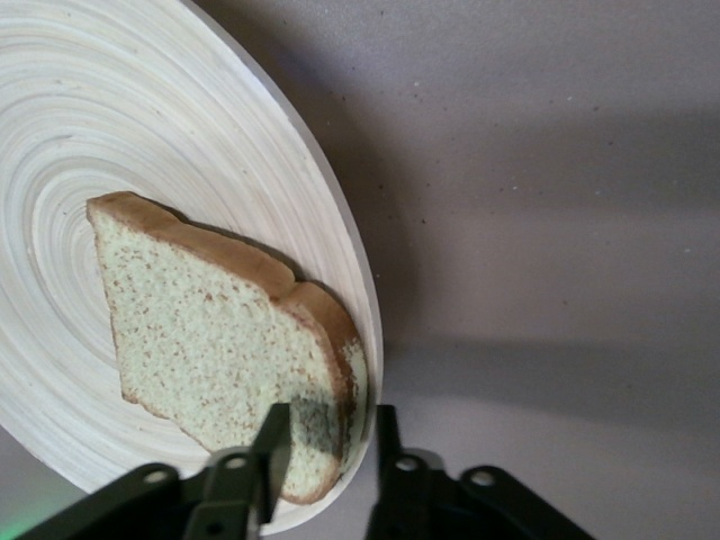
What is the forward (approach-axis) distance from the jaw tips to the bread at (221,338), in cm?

1.4 centimeters

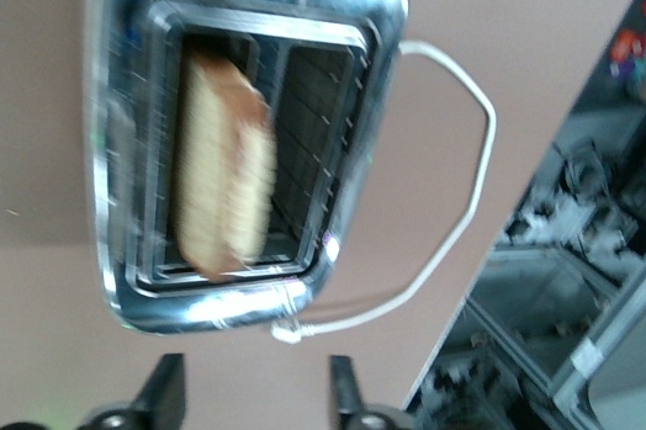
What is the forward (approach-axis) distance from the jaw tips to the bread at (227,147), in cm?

4.1 centimeters

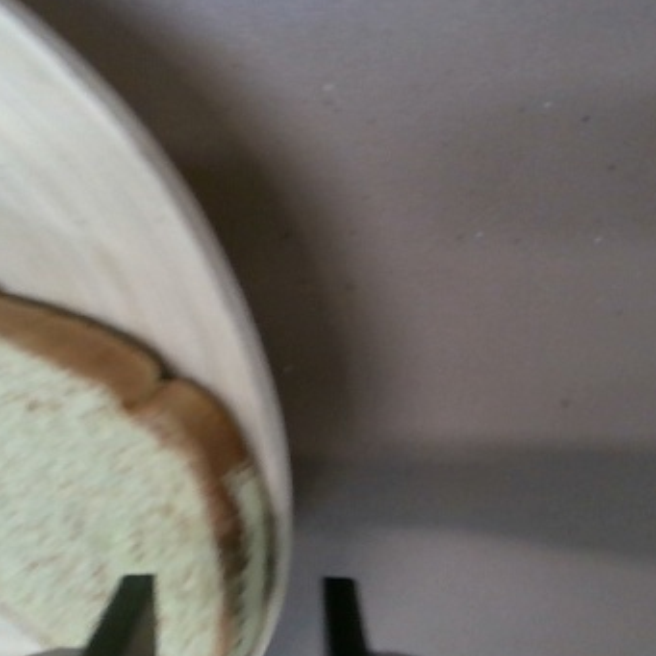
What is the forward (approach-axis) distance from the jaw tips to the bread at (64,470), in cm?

4.2 centimeters

